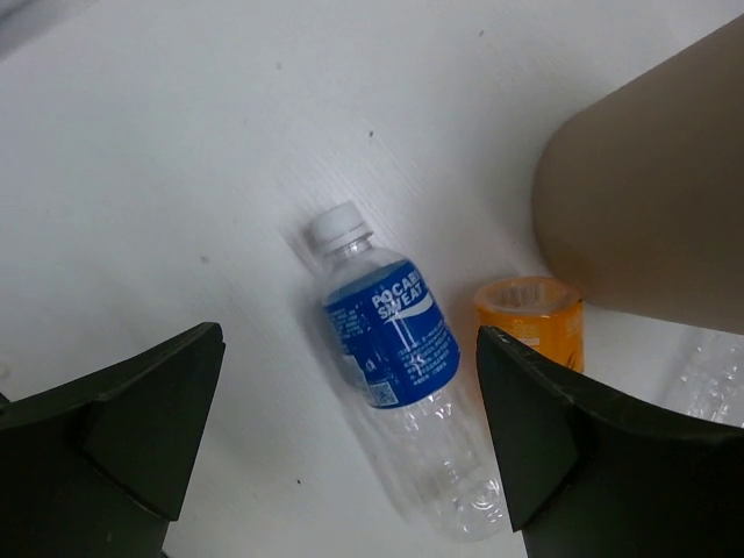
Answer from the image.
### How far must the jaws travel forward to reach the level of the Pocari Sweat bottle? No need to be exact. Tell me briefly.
The Pocari Sweat bottle: 0.04 m.

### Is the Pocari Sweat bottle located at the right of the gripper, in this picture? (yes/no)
yes

